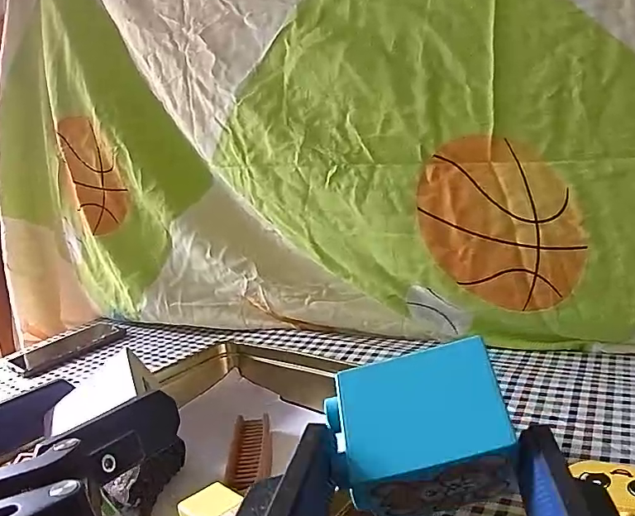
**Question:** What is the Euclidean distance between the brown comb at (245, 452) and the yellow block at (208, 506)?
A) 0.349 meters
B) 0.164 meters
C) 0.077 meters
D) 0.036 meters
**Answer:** C

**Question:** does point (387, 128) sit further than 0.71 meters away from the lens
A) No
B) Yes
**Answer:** A

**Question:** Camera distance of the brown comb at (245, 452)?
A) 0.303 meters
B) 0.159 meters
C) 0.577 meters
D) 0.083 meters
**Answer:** A

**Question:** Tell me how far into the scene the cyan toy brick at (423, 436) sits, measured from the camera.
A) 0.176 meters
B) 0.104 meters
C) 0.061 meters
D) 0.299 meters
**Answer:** B

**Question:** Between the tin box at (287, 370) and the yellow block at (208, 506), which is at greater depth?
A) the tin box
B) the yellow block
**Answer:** A

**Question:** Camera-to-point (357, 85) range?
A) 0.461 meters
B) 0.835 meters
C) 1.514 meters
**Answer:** A

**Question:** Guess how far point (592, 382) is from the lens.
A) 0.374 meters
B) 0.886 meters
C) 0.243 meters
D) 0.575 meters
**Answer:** A

